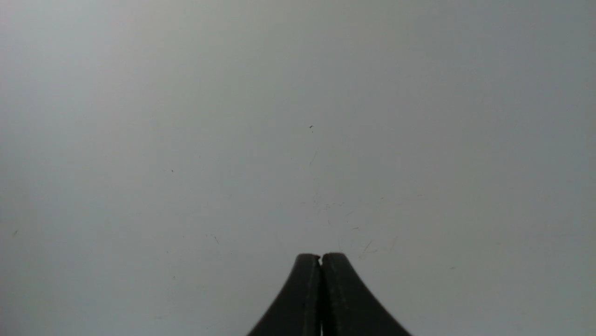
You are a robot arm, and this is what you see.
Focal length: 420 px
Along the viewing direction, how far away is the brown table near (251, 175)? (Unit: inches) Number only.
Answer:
No brown table visible
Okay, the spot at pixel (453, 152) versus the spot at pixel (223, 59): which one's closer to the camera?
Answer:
spot at pixel (453, 152)
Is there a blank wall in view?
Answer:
Yes
